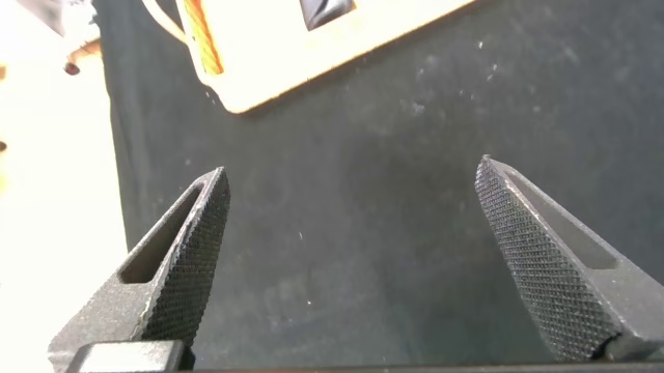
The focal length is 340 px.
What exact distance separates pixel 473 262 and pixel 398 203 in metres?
0.10

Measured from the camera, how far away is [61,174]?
1467 millimetres

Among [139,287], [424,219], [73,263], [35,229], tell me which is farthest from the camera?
[35,229]

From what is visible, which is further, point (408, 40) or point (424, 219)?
point (408, 40)

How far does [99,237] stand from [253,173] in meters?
1.22

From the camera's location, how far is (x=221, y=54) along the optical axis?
19.59 inches

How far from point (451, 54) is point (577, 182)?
8.19 inches

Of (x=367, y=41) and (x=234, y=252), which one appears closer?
(x=234, y=252)

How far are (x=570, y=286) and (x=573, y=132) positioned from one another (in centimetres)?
36.0

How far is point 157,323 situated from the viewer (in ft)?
0.23

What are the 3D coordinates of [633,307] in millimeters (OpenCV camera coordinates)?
(61, 24, 66)

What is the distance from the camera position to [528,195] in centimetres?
9.6

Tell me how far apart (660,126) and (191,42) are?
535mm

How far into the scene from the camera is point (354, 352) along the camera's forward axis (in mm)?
329

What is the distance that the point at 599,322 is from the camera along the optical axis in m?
0.07

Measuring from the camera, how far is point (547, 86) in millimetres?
380

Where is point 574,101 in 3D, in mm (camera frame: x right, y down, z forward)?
(275, -93, 367)

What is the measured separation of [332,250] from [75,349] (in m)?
0.31

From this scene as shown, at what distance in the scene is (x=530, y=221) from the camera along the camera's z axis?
9.1 cm

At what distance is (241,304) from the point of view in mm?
371

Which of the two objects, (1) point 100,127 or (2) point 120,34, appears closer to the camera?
(2) point 120,34

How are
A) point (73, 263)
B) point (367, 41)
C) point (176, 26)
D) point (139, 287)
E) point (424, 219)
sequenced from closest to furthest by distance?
point (139, 287) → point (424, 219) → point (367, 41) → point (176, 26) → point (73, 263)

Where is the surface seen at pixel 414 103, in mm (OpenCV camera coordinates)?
(110, -101, 412)
